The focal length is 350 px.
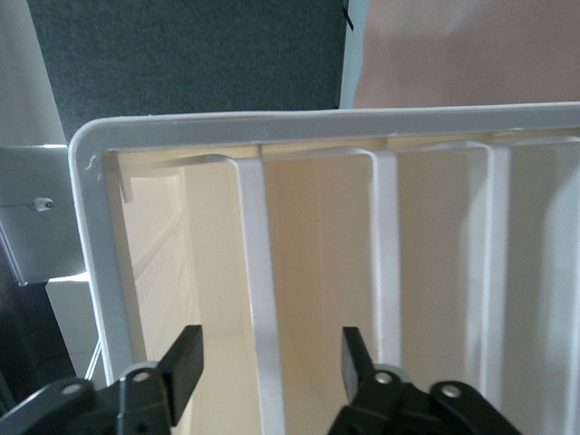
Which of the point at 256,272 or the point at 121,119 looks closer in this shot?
the point at 121,119

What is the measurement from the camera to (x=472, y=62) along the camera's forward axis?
1.061 feet

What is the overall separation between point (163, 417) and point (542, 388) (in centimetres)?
28.0

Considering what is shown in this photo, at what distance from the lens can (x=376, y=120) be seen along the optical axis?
0.16 metres

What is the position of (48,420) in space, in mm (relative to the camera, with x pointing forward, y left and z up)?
(94, 66, -53)

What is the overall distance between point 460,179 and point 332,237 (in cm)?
8.5

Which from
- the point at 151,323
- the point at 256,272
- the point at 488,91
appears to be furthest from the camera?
the point at 488,91

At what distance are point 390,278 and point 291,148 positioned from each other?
0.08 metres

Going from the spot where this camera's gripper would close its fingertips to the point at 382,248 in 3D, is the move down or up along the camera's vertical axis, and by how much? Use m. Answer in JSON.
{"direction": "up", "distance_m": 0.048}

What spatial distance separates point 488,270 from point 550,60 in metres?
0.17

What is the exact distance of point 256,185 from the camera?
0.521 feet

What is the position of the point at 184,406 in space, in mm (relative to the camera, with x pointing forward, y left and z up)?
(133, 41, -70)

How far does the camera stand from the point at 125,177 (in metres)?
0.17

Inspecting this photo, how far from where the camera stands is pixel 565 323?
0.23 meters

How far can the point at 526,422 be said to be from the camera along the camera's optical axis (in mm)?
267

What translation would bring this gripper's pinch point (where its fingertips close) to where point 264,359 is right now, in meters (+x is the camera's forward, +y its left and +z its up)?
(0.006, 0.004, -0.005)

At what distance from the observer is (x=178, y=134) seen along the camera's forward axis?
0.483 feet

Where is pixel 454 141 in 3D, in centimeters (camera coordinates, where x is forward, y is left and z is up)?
(18.8, -8.7, 4.3)

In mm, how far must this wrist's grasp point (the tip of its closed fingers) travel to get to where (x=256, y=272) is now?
39

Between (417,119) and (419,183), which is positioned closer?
(417,119)

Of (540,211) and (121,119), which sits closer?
(121,119)

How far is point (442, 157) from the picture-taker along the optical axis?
20.4 cm

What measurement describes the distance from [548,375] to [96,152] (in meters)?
0.31

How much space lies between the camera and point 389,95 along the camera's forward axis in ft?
1.58

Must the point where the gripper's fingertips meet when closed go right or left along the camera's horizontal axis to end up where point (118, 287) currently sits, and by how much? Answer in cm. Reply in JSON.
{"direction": "left", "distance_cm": 6.5}

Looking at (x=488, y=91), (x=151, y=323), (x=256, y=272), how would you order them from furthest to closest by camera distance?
(x=488, y=91) > (x=151, y=323) > (x=256, y=272)

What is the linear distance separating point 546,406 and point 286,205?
237mm
